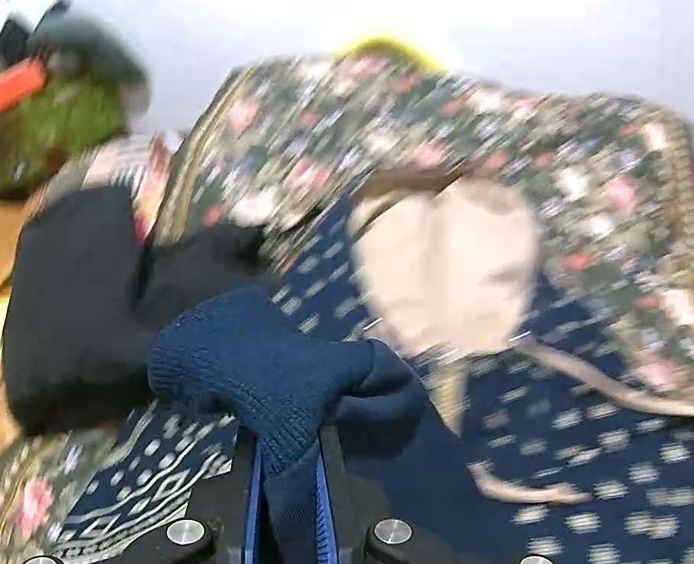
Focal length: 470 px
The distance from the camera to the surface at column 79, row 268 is 38.8 cm.
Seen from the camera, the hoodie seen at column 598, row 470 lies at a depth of 21.6 cm.
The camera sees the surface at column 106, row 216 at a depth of 43.3 cm.
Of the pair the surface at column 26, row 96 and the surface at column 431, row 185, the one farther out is the surface at column 26, row 96.
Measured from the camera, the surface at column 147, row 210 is 62.2 cm away.
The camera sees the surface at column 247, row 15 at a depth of 128.3 cm.
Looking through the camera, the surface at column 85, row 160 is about 102.1 cm away.
